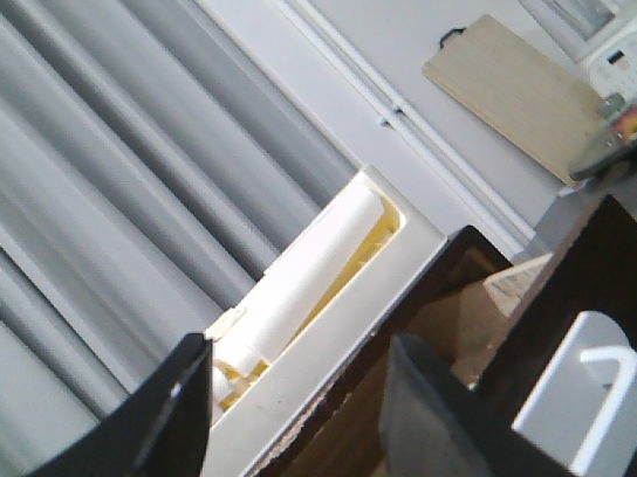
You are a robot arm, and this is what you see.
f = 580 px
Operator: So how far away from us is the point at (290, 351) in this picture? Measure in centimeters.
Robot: 31.5 centimeters
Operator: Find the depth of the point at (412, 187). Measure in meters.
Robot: 1.203 meters
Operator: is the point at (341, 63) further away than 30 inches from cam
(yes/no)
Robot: Yes
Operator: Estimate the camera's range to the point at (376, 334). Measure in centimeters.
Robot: 32.9 centimeters
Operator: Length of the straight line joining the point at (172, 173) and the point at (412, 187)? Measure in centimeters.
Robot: 50.6 centimeters
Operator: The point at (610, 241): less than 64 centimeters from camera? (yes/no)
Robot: Yes
